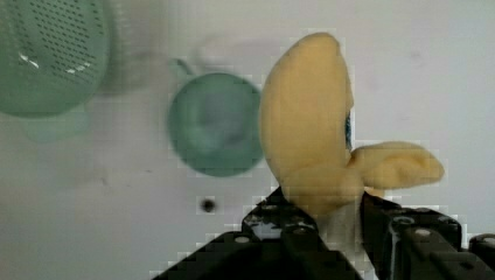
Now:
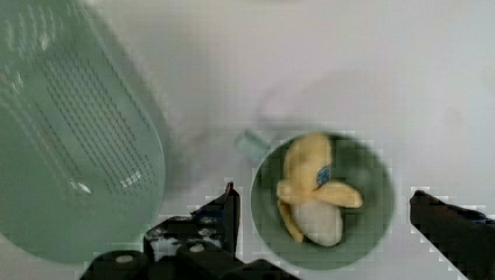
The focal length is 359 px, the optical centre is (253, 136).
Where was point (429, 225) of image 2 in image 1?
on the gripper
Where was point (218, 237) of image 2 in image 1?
on the gripper
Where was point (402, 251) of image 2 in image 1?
out of view
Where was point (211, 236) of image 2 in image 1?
on the gripper
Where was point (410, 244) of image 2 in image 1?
out of view
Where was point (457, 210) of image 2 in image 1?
on the gripper
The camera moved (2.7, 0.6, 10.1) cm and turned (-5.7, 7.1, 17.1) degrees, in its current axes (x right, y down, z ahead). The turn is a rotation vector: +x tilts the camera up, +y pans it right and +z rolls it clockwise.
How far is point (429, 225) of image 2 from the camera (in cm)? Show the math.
Match in image 1: it moves with the camera, so can't triangulate
Depth ≈ 14.9 cm
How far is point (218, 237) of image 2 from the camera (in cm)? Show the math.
Match in image 1: it moves with the camera, so can't triangulate
Depth ≈ 11.1 cm
